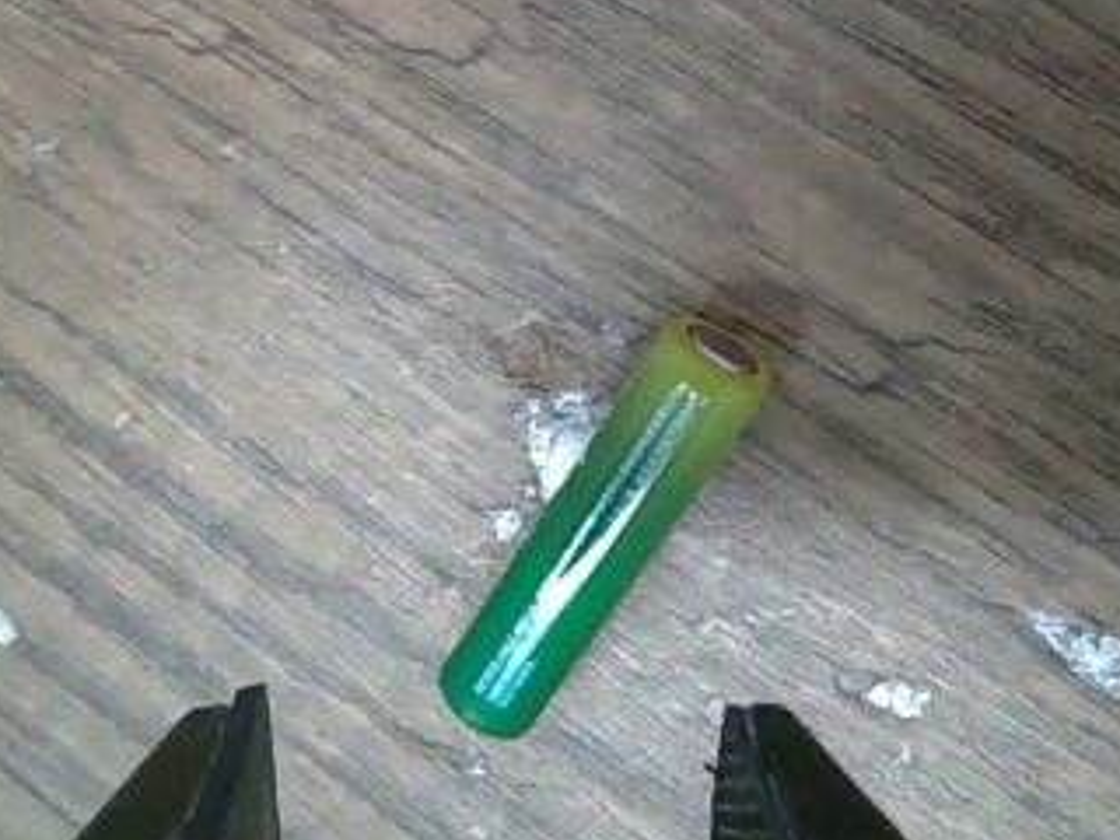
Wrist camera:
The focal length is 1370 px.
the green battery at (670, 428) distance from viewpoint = 113 millimetres
